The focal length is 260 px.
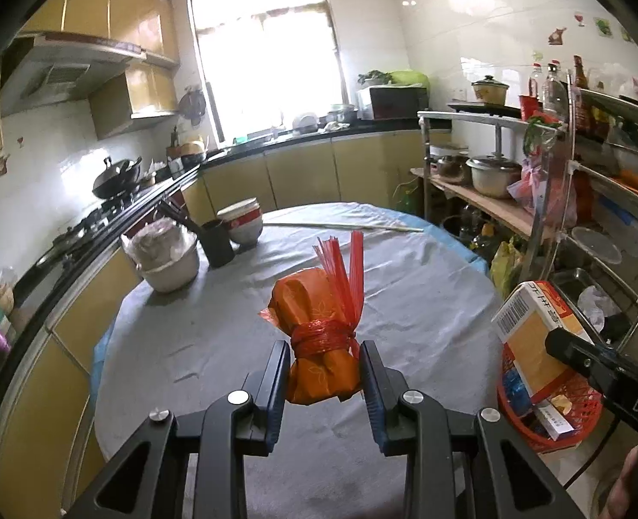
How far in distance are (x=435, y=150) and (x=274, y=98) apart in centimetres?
141.9

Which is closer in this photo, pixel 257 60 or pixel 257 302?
pixel 257 302

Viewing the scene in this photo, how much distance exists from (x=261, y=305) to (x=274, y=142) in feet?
4.569

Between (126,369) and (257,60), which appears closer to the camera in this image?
(126,369)

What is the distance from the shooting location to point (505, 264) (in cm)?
73.4

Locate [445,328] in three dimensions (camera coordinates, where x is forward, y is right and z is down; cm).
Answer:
(35.5, 19.0, 10.0)

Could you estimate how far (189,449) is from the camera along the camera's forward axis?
0.197 ft

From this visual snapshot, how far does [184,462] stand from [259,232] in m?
0.670

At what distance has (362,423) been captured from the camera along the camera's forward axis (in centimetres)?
26.2

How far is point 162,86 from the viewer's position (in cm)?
144.2

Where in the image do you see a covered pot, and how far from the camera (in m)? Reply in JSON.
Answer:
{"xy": [163, 260], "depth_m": 0.536}

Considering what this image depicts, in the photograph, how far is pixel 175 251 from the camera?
0.551 m

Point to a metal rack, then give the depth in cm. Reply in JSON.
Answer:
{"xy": [540, 206], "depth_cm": 48.2}

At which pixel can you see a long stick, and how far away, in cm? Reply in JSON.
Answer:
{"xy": [343, 226], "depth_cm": 70.5}

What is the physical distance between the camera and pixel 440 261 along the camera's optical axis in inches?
19.22

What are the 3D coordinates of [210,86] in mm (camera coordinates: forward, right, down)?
(1757, -913, -1493)

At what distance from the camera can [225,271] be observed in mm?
617

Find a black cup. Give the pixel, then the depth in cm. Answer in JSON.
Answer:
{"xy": [217, 243], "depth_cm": 62.6}

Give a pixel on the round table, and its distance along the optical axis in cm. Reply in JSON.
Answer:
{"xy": [407, 312], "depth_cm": 40.2}

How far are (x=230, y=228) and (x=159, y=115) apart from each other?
1572 mm

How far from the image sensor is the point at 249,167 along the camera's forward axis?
158.4 centimetres

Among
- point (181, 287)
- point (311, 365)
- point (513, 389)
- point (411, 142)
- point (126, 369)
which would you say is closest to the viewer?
point (311, 365)
